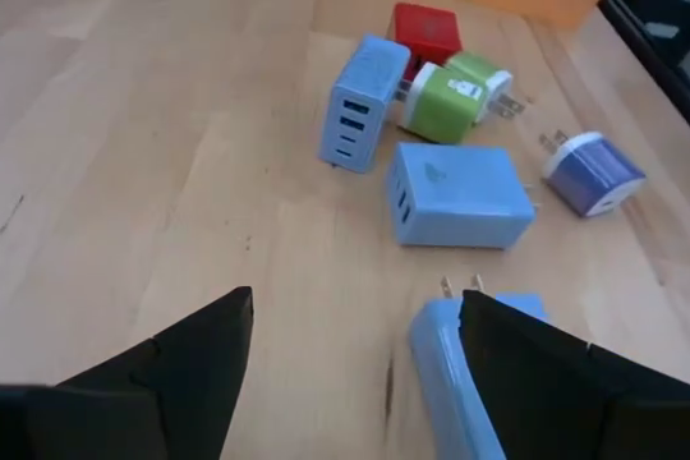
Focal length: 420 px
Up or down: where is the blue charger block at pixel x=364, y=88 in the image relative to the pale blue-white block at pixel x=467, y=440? up
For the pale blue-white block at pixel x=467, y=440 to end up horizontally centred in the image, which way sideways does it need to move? left
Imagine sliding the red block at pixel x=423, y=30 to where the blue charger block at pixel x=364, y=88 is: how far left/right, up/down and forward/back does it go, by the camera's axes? left: 0.049 m / down: 0.068 m / back: 0.083 m
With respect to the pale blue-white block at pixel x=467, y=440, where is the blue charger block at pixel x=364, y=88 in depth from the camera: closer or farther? farther
